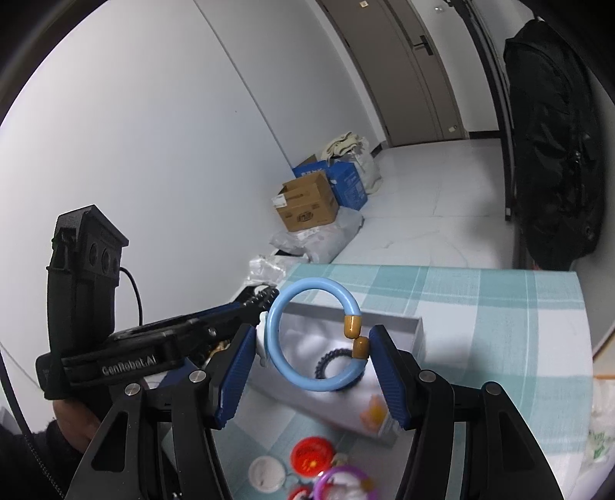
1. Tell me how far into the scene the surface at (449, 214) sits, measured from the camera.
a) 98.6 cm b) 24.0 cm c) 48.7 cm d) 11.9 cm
a) 98.6 cm
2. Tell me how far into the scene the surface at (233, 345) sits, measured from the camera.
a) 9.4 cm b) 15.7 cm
a) 9.4 cm
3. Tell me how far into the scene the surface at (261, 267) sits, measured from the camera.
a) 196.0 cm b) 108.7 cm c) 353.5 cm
b) 108.7 cm
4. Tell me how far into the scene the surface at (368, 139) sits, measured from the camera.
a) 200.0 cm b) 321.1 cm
a) 200.0 cm
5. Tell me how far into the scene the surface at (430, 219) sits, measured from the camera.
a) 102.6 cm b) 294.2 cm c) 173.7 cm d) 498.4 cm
a) 102.6 cm
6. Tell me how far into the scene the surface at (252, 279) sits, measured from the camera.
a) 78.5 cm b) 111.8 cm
b) 111.8 cm
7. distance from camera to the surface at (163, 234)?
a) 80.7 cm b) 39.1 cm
a) 80.7 cm
